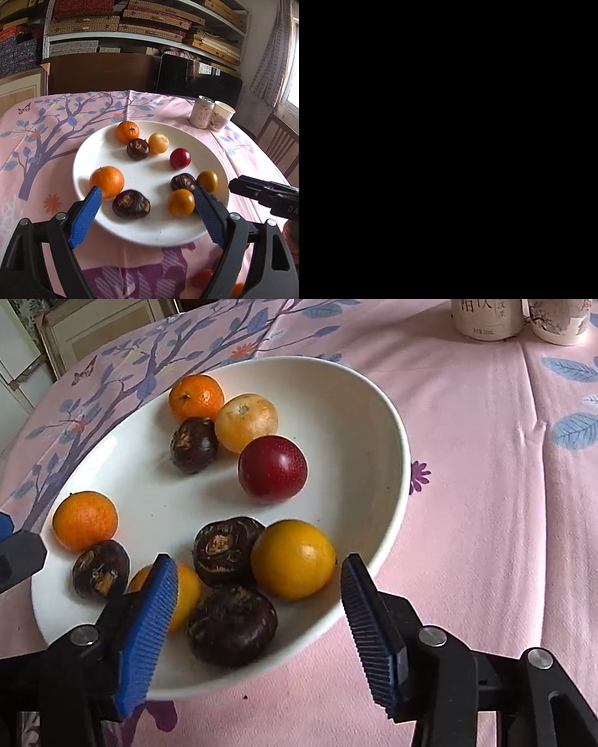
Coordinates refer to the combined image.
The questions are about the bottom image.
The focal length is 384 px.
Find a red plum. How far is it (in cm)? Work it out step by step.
Position in the image: (272, 469)
Edges: (237, 476), (307, 461)
Apparent size = √((307 - 237)² + (476 - 461)²) = 72 px
Physical size ≈ 4.0 cm
Distance from the camera = focal length · physical size / apparent size = 384 · 4.0 / 72 = 21.3 cm
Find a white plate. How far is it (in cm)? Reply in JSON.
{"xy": [382, 440], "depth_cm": 20.1}
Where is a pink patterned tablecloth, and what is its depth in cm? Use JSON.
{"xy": [569, 540], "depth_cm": 13.6}
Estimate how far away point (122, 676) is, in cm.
6.6
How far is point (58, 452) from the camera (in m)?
0.424
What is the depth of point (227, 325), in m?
0.463
